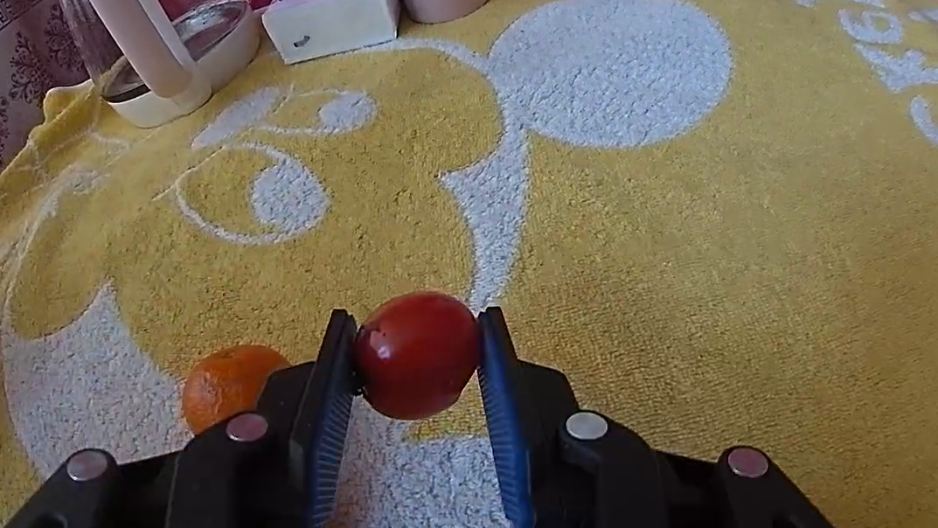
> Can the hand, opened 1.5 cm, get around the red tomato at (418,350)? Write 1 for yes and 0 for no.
0
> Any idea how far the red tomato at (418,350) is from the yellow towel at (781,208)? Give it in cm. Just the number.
15.0
